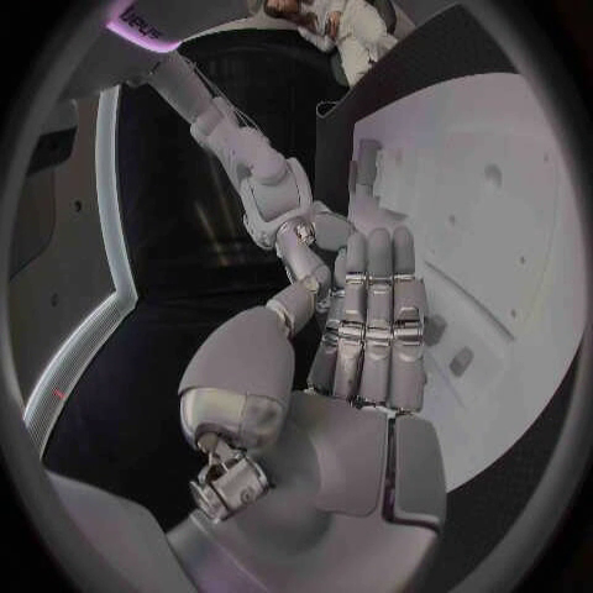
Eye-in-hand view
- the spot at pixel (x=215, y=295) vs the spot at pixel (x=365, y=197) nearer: The spot at pixel (x=365, y=197).
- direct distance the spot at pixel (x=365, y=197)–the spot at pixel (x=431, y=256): 17.1cm.
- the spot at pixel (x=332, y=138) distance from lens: 38.6cm.
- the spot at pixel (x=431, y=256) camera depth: 13.6cm.
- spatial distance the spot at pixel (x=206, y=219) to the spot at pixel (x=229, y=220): 17.3cm.
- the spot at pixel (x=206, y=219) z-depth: 108.3cm.
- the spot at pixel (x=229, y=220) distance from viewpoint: 113.0cm.
